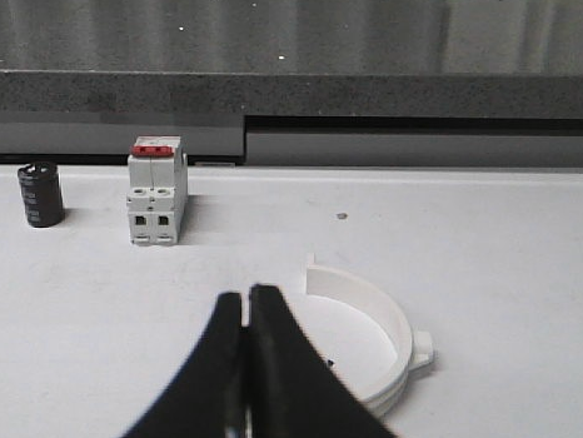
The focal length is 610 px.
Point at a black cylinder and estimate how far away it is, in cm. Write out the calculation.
Location: (39, 179)
Opposite edges: (36, 163), (46, 226)
Size in the image = sqrt((46 - 36)^2 + (226 - 163)^2) = 64 px
Real size: about 5.2 cm
Distance from the camera = focal length * real size / size in the image = 610 * 5.2 / 64 = 49.6 cm
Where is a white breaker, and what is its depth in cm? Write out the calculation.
Location: (158, 163)
Opposite edges: (157, 137), (157, 243)
Size in the image = 243 - 137 = 106 px
Real size: about 8.2 cm
Distance from the camera = focal length * real size / size in the image = 610 * 8.2 / 106 = 47.2 cm
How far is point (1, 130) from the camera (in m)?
0.591
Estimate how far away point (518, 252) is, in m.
0.461
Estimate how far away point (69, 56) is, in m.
0.590
